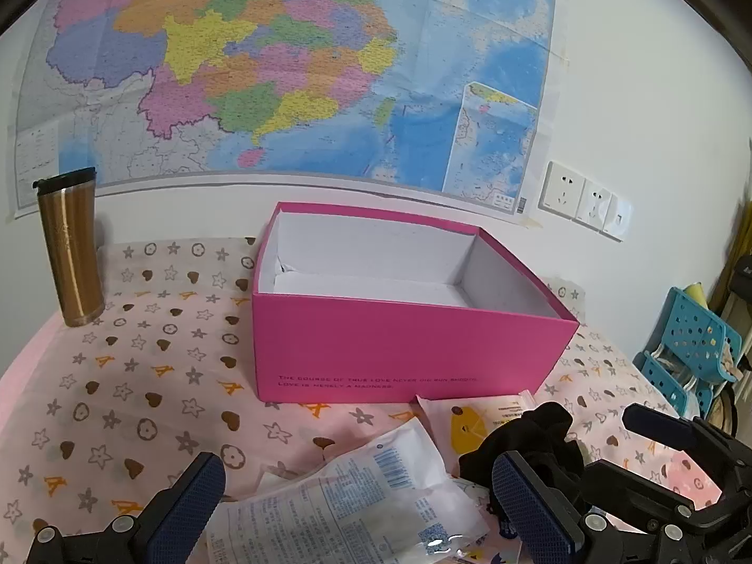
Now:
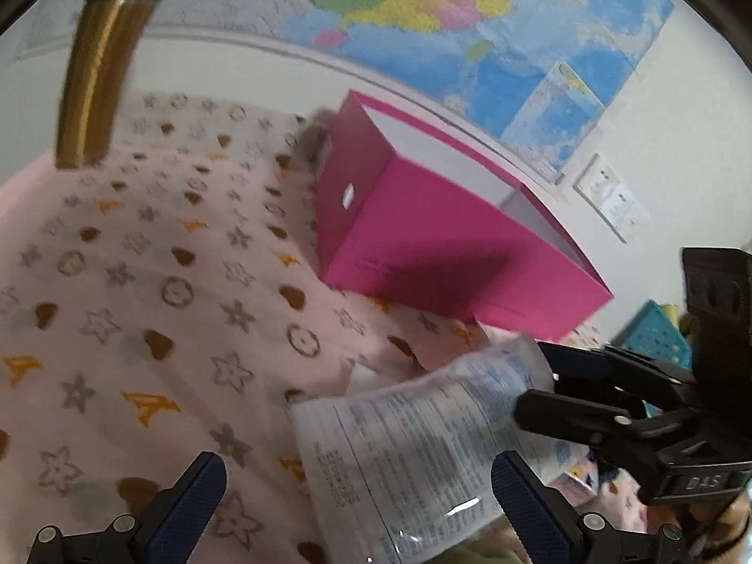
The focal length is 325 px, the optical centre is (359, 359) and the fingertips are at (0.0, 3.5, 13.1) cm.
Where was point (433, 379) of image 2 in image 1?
[306, 482]
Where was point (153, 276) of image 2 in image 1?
[132, 419]
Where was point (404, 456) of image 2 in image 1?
[262, 545]
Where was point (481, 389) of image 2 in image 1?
[335, 489]
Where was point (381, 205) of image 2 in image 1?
[265, 336]
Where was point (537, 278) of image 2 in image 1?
[473, 344]
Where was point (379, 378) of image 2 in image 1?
[279, 482]
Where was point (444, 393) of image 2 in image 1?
[304, 495]
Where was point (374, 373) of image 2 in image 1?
[277, 477]
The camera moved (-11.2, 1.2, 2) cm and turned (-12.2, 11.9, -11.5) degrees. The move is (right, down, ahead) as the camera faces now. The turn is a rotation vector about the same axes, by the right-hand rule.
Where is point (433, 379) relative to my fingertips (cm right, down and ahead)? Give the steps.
In image 1: (306, 482)
Lens distortion: small
Without the rotation = (306, 482) rotated by (12.2, -11.9, 11.5) degrees = (221, 393)
Shift in x = 221 - 433 = -212 px
Pixels from centre = 221 - 359 = -138 px
Depth = (focal length × move right - pixels from centre × move ahead) / shift = (325 × (-11.2) - (-138) × 2) / (-212) = (-3640 - (-276)) / (-212) = -3364 / (-212) = 15.9 cm
Right of the camera = (x - centre x) × depth / focal length = (433 - 359) × 15.9 / 325 = 3.6 cm
Down from the camera = (y - centre y) × depth / focal length = (379 - 359) × 15.9 / 325 = 1.0 cm
From the fingertips = (right, down, depth) - fingertips = (3.6, 1.0, 15.9) - (0.0, 3.5, 13.1) = (3.6, -2.5, 2.8) cm
If I closed now, would that point be between the fingertips? no
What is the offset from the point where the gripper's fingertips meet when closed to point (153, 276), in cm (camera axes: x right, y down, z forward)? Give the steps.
In image 1: (132, 419)
Lens distortion: too large to triangulate
Depth ≈ 15.7 cm
Right of the camera ≈ -12.0 cm
Down from the camera ≈ -4.8 cm
From the fingertips = (right, down, depth) - fingertips = (-12.0, -4.8, 15.7) - (0.0, 3.5, 13.1) = (-12.0, -8.3, 2.6) cm
If I closed now, would that point be between the fingertips? no
